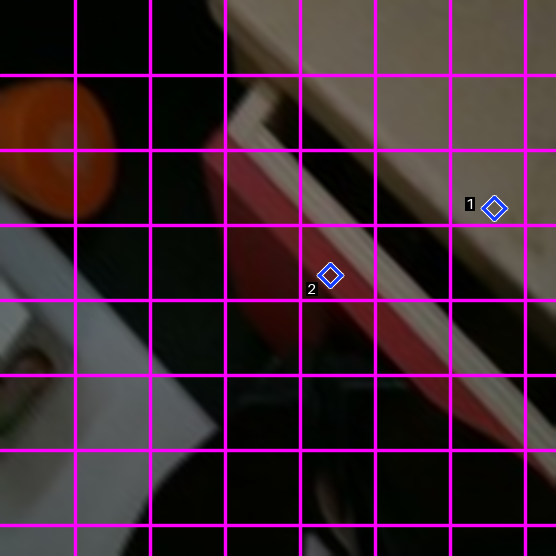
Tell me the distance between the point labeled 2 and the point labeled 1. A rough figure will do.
3 centimetres
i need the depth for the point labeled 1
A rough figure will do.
11 centimetres
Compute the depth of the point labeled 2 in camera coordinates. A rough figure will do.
12 centimetres
